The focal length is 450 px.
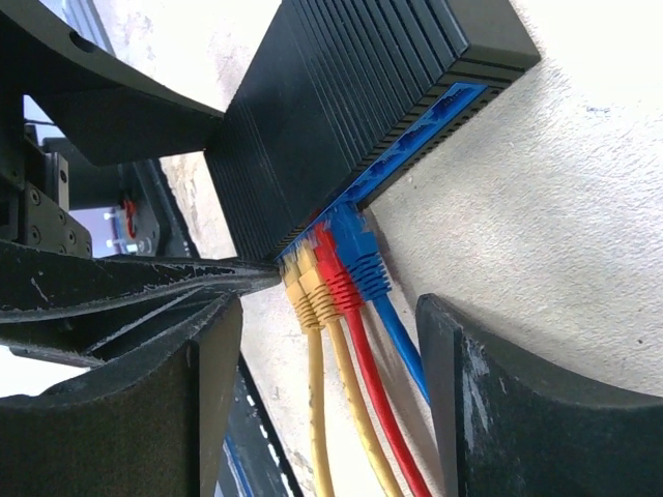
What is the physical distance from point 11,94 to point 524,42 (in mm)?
166

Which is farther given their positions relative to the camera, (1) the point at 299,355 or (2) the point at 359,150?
(1) the point at 299,355

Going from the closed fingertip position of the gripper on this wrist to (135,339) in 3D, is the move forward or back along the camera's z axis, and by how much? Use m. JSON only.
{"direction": "forward", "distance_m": 0.029}

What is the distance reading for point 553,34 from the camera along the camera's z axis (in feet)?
0.353

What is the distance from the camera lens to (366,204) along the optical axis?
0.545ft

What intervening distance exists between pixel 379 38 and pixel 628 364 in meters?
0.102

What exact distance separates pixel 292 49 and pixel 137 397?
4.78 inches

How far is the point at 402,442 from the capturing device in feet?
0.524

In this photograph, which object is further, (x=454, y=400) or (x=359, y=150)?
(x=359, y=150)

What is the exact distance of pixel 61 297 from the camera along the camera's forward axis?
12.4 centimetres

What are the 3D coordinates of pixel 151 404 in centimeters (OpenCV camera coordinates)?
(-2.9, 2.5, 7.2)

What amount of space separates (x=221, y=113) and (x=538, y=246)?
14.5 centimetres

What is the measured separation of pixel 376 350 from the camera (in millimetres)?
179

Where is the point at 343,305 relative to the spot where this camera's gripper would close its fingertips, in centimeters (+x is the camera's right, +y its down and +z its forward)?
(0.5, -0.7, 1.7)

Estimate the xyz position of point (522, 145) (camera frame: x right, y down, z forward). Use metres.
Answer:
(0.051, -0.027, 0.119)

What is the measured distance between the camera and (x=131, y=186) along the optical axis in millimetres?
392

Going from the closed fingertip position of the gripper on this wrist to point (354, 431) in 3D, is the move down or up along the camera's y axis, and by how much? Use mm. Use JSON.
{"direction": "down", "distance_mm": 55}

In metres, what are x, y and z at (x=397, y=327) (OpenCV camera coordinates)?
(0.022, 0.027, 0.152)

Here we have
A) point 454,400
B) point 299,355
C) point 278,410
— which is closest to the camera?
point 454,400

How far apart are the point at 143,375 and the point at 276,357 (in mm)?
180

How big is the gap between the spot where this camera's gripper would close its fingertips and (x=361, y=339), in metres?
0.021

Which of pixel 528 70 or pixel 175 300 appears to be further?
pixel 175 300

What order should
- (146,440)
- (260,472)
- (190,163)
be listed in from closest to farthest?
(146,440) → (260,472) → (190,163)

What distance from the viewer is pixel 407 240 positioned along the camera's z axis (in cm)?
15.7

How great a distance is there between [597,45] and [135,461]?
0.404 ft

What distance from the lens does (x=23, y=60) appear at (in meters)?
0.149

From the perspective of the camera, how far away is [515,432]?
2.77 inches
